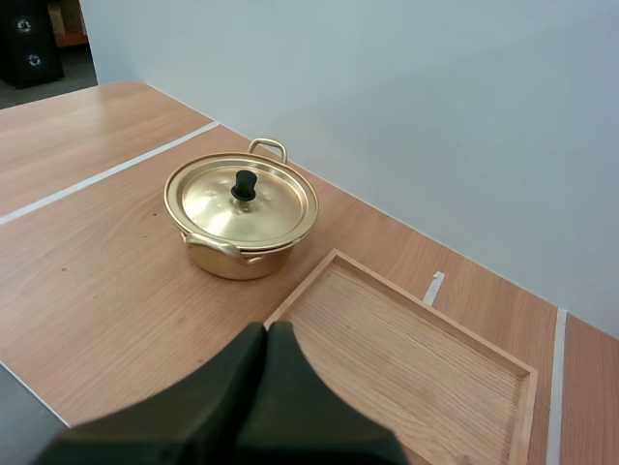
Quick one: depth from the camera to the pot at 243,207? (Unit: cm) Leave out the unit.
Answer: 40.2
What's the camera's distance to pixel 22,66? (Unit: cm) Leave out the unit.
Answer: 166.9
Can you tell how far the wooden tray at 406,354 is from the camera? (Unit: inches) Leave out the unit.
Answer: 15.5
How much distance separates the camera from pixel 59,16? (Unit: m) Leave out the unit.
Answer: 1.778
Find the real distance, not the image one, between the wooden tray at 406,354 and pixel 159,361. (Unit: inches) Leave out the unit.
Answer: 9.6
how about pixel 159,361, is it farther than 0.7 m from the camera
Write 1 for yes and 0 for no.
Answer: 0
